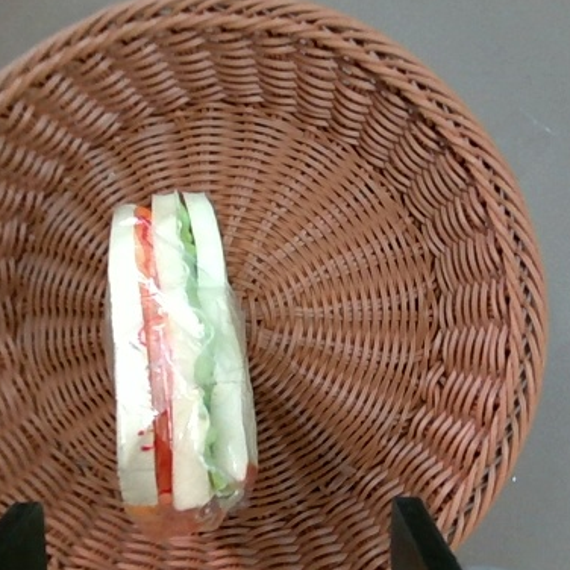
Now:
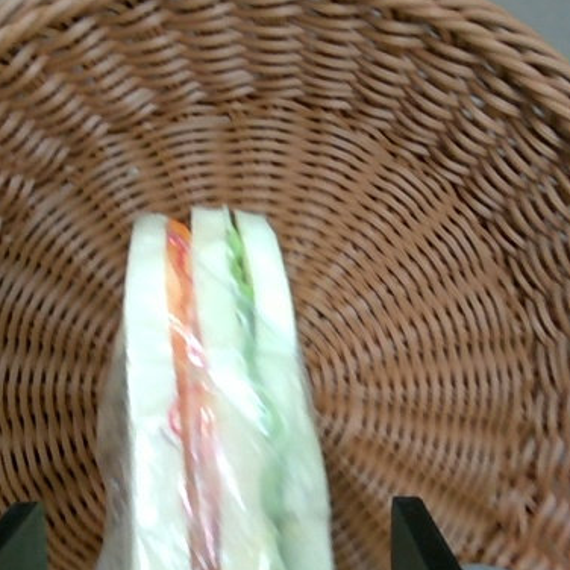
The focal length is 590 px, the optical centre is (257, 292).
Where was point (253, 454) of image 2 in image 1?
[190, 349]
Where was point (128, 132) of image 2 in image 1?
[103, 146]
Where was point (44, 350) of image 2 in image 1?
[69, 313]
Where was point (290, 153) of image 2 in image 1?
[222, 143]
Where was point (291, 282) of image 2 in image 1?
[233, 238]
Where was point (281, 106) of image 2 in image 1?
[212, 108]
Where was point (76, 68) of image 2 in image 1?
[56, 109]
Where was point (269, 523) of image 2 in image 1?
[198, 388]
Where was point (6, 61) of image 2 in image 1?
[7, 115]
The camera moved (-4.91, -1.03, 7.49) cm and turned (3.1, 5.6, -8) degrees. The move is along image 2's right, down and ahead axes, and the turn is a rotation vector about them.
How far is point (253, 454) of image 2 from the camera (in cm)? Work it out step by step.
Same point in image 1: (190, 349)
Lens distortion: small
Corrected for the turn = (190, 349) rotated by (-3.1, -5.6, 8) degrees = (121, 368)
Disparity in x = 121 − 253 = -132 px
Pixels from centre = 121 − 257 = -136 px
Depth = (focal length × move right − pixels from centre × move ahead) ÷ disparity = (590 × (-4.91) − (-136) × 7.49) ÷ (-132) = (-2896.9 − (-1018.64)) ÷ (-132) = -1878.26 ÷ (-132) = 14.2 cm
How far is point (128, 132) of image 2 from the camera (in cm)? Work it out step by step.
Same point in image 1: (103, 146)
Lens distortion: small
Corrected for the turn = (103, 146) rotated by (-3.1, -5.6, 8) degrees = (63, 151)
Disparity in x = 63 − 128 = -65 px
Pixels from centre = 63 − 257 = -194 px
Depth = (focal length × move right − pixels from centre × move ahead) ÷ disparity = (590 × (-4.91) − (-194) × 7.49) ÷ (-65) = (-2896.9 − (-1453.06)) ÷ (-65) = -1443.84 ÷ (-65) = 22.2 cm
